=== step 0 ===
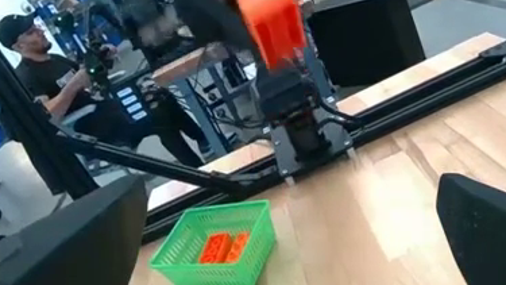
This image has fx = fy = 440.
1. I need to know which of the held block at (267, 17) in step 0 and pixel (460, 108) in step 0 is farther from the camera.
Pixel (460, 108) in step 0
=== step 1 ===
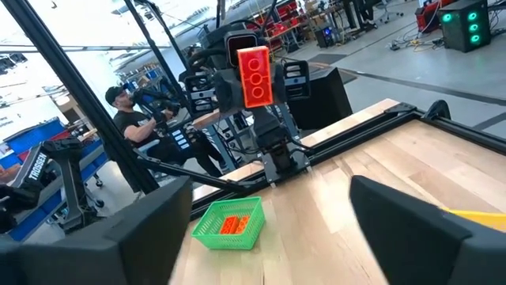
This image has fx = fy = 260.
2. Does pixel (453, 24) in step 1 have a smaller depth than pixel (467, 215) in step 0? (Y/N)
N
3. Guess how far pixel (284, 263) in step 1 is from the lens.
18.2 in
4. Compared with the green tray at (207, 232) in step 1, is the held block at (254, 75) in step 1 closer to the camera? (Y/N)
Y
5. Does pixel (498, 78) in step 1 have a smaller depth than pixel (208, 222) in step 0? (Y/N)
N
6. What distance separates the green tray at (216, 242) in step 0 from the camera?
24.4 in
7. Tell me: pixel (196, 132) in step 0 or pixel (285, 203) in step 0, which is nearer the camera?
Pixel (285, 203) in step 0
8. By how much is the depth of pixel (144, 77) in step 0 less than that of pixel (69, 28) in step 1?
79.4 in
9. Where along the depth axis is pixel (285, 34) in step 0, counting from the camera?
11.7 in
